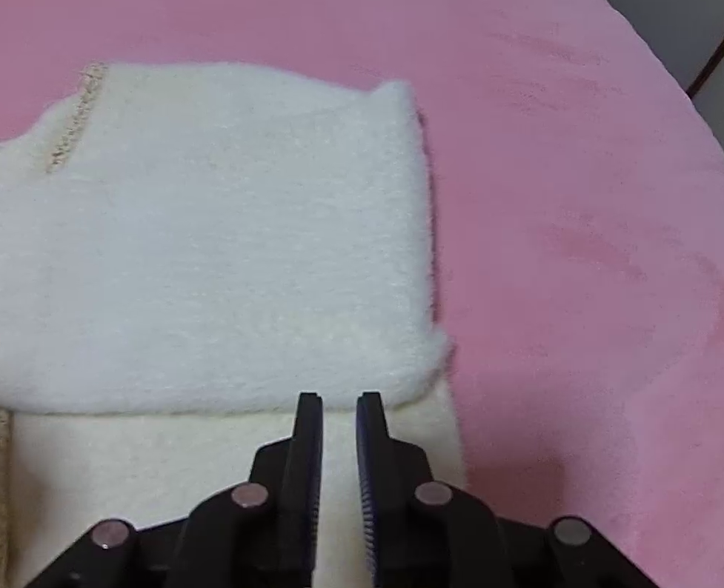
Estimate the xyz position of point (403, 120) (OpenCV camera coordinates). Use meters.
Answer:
(0.025, -0.102, 0.253)

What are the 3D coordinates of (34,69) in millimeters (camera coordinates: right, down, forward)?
(-321, -223, 322)

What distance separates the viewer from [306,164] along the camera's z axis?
0.817 feet

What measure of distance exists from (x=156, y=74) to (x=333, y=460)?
29.0 cm

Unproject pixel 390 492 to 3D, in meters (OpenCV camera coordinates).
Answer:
(0.006, 0.040, 0.085)

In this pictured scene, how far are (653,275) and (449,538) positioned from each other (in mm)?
246

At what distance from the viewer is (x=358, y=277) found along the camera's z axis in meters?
0.22

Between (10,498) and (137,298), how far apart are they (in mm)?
146

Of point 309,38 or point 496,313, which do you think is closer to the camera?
point 496,313

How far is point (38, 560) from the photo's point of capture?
6.66 inches

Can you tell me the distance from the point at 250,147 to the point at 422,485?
0.752ft

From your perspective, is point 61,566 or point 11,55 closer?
point 61,566

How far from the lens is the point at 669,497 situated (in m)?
0.19

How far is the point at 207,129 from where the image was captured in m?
0.27

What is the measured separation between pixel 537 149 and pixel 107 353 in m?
0.29

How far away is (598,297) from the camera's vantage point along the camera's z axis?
0.23 m

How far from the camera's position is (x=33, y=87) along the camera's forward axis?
0.31 metres

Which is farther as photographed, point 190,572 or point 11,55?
point 11,55

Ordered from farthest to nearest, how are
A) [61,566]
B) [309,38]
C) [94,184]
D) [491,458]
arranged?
[309,38], [94,184], [491,458], [61,566]

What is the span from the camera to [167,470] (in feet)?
0.64

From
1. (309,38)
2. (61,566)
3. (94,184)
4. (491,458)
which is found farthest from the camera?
(309,38)

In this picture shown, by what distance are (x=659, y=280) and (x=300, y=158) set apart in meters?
0.23

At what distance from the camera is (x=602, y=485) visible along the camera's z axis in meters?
0.20
